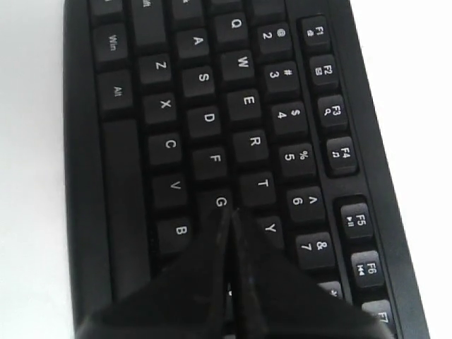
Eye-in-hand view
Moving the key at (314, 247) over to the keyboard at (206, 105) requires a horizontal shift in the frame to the left.
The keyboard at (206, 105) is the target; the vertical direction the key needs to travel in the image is up.
